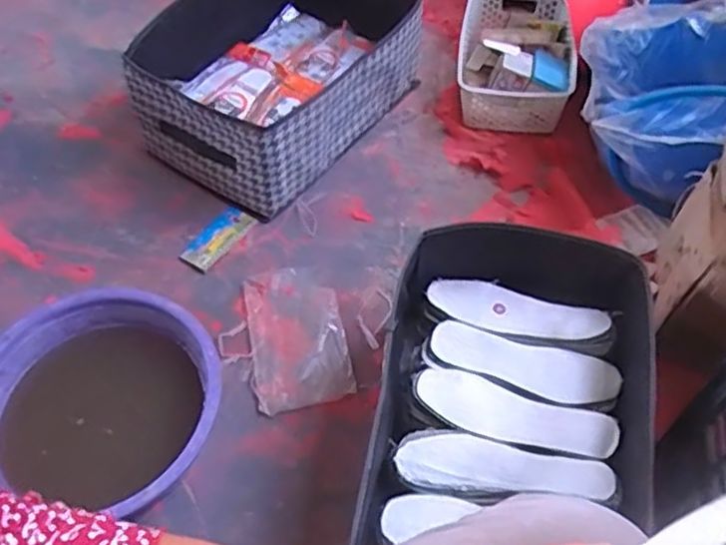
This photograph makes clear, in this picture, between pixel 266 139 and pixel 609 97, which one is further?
pixel 609 97

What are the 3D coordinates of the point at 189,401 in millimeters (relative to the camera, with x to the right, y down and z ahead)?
(-223, 166, 892)

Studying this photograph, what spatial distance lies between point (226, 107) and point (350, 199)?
0.261 meters

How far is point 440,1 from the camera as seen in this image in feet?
4.728

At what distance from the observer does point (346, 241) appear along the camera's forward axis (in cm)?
105.7

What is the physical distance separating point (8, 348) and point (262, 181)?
40.1cm

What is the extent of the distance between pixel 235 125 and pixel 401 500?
548 millimetres

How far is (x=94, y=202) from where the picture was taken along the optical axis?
106.8cm

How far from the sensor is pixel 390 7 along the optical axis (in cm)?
127.6

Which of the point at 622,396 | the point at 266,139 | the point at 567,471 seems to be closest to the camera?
the point at 567,471

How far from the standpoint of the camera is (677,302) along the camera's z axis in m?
0.860

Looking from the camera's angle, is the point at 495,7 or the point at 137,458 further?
the point at 495,7

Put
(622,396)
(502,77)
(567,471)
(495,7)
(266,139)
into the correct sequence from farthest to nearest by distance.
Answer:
(495,7)
(502,77)
(266,139)
(622,396)
(567,471)

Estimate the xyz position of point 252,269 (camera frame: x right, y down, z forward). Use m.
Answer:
(-0.163, -0.005, 1.023)

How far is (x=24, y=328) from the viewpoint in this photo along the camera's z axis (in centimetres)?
85.3

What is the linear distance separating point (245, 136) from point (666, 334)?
0.615 meters

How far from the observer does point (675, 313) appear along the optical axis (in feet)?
2.828

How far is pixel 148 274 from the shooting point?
1023 millimetres

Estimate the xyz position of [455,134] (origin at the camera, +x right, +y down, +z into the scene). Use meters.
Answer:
(0.159, -0.238, 1.195)

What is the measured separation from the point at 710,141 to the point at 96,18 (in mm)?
1149

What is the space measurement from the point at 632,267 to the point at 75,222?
800 mm

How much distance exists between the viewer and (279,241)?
104.9cm

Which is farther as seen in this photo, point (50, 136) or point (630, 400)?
point (50, 136)
